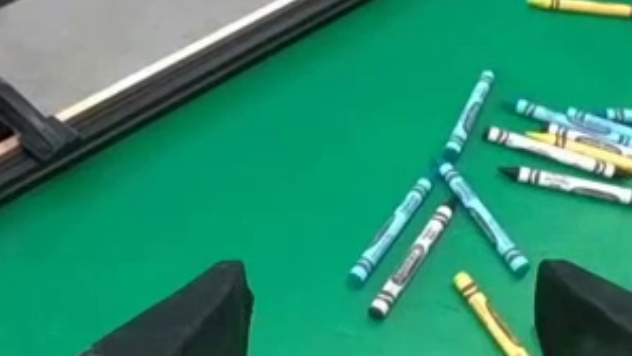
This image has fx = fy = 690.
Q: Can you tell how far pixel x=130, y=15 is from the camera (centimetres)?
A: 145 centimetres.
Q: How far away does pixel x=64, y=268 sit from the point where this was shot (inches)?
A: 14 inches.
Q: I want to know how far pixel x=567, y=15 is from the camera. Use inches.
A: 20 inches.
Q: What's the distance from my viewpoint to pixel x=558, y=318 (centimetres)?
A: 10 centimetres.
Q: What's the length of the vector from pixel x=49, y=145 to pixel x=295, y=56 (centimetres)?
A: 17 centimetres.
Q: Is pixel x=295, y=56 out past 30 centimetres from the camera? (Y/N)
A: Y.
